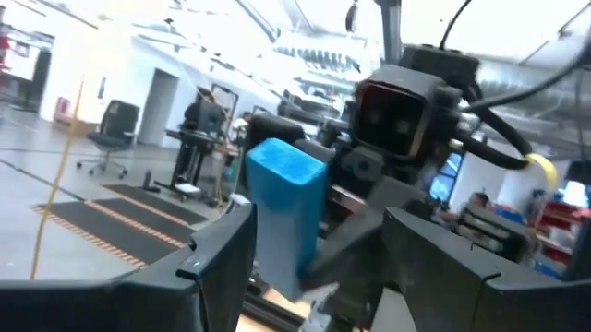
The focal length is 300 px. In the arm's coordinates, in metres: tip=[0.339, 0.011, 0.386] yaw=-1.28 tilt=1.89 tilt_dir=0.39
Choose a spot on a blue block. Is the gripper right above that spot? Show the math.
Blue block: pixel (286, 173)
Spot straight below the gripper: (324, 223)
Error right in the image ≈ -0.017 m
Error up in the image ≈ -0.013 m (measured in the arm's xy plane; from this camera angle, the point appears above the landing spot)
Image right, in the arm's axes = (cos(yaw), sin(yaw)) = (cos(-1.28), sin(-1.28)) = (0.287, -0.958)
Image up, in the arm's axes = (-sin(yaw), cos(yaw)) = (0.958, 0.287)
Move = error right * image right + error up * image up = -0.017 * (0.287, -0.958) + (-0.013) * (0.958, 0.287) = (-0.017, 0.013) m
New position = tip + move = (0.339, 0.011) + (-0.017, 0.013) = (0.322, 0.024) m
Length of the move = sqrt((-0.017)^2 + 0.013^2) = 0.021 m
Lined up (within 0.02 m)? 0.021 >= 0.02, so no
